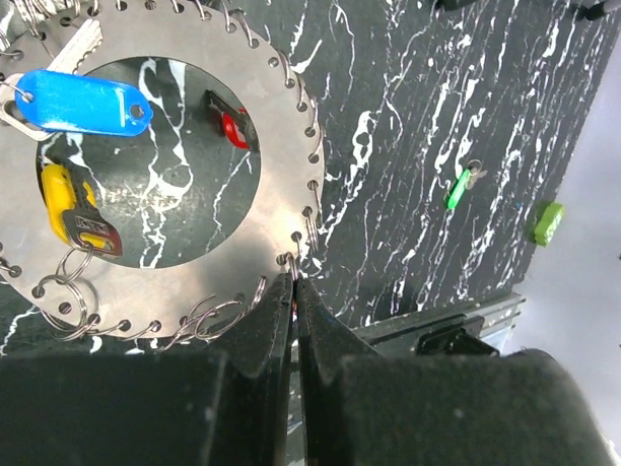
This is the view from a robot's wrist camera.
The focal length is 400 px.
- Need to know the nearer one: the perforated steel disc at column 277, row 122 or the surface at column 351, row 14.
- Should be the perforated steel disc at column 277, row 122.
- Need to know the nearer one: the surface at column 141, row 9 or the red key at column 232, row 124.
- Should be the surface at column 141, row 9.
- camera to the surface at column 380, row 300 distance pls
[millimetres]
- Close to 418 millimetres.
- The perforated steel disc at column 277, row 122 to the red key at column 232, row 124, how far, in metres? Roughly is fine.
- Best guess: 0.07 metres.
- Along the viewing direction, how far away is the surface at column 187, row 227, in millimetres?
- Close to 234 millimetres.
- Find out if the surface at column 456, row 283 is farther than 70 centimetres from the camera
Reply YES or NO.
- NO
